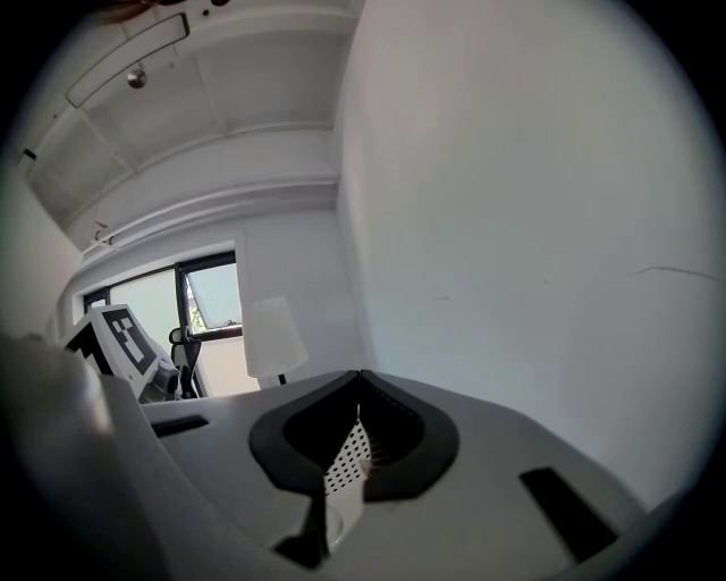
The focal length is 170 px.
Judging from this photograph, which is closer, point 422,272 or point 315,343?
point 422,272

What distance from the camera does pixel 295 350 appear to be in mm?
371

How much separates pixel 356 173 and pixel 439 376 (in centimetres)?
105.9

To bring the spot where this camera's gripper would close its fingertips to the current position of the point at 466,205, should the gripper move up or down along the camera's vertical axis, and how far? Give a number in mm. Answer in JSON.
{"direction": "up", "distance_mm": 223}

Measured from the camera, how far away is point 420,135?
0.358 m

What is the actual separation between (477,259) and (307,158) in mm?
2000

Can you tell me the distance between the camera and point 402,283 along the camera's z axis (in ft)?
2.099

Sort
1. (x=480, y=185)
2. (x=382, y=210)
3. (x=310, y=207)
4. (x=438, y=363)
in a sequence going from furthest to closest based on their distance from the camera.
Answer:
(x=310, y=207) > (x=382, y=210) > (x=438, y=363) > (x=480, y=185)

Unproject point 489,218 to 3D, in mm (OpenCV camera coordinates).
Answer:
(233, -129, 262)

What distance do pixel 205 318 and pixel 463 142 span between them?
2.587 meters

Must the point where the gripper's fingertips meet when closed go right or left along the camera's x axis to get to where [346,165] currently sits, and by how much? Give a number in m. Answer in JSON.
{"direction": "left", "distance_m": 0.109}

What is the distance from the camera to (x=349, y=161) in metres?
0.950

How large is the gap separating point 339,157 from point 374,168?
2.538 feet

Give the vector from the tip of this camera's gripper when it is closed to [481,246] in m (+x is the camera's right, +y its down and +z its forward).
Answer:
(0.240, -0.135, 0.188)

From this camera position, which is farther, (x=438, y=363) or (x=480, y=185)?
(x=438, y=363)

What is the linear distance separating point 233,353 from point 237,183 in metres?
1.778

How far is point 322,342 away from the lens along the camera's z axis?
1.548 meters

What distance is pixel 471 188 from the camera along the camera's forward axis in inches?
11.02

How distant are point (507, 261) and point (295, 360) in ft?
1.550

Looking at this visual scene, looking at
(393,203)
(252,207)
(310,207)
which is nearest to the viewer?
(393,203)

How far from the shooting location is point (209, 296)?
1.625 meters

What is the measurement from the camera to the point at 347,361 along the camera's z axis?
5.208 ft

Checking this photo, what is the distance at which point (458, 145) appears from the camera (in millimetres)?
269

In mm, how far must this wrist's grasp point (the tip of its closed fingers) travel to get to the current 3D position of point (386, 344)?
862

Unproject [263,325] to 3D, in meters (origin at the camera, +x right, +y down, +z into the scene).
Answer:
(-0.228, 0.084, 0.356)

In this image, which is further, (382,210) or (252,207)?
(252,207)

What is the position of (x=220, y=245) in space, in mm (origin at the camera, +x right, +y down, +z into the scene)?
(-1465, -438, 1435)
